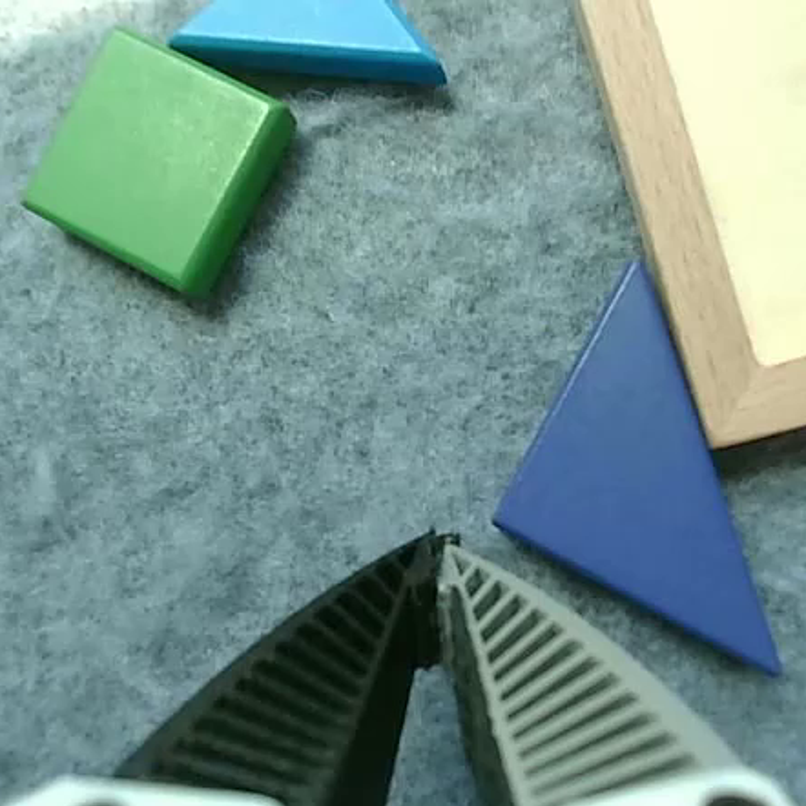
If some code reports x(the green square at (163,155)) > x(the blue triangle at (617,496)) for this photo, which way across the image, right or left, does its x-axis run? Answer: Left
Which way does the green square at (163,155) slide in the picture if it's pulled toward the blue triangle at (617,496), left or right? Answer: Right
